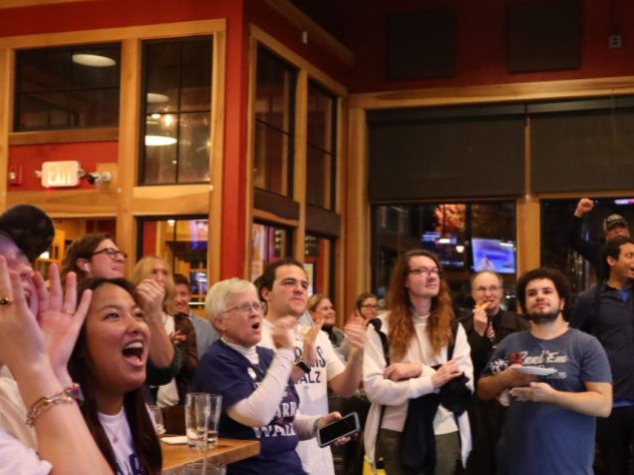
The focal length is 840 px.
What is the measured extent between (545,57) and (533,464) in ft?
19.8

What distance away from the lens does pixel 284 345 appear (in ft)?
11.4

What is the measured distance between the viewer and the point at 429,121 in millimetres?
9094

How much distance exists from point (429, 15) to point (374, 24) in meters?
0.64

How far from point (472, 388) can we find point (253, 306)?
1.27 m

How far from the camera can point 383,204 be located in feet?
30.8

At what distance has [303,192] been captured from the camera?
8.46 meters

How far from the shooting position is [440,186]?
9.03 meters

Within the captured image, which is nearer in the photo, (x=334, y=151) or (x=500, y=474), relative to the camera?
(x=500, y=474)

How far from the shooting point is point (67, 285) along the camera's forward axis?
151 centimetres

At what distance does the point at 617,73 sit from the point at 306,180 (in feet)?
11.1

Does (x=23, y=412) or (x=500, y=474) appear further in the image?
(x=500, y=474)

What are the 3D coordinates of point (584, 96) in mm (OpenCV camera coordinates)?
(2759, -1456, 8498)

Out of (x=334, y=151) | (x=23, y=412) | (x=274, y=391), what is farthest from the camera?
(x=334, y=151)

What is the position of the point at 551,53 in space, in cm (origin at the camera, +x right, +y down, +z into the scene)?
(245, -193, 864)

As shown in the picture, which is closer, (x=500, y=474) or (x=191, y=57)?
(x=500, y=474)

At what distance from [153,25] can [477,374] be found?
4.63 m

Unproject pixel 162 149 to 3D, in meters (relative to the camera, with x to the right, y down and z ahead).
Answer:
(-1.38, -0.79, 7.70)

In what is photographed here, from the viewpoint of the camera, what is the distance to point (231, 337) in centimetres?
319

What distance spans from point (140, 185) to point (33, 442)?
6040 millimetres

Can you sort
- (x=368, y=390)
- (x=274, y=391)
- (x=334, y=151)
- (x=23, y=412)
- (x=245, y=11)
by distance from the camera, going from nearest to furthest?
(x=23, y=412)
(x=274, y=391)
(x=368, y=390)
(x=245, y=11)
(x=334, y=151)

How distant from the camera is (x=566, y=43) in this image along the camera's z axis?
8.59 metres

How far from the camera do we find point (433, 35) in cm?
908
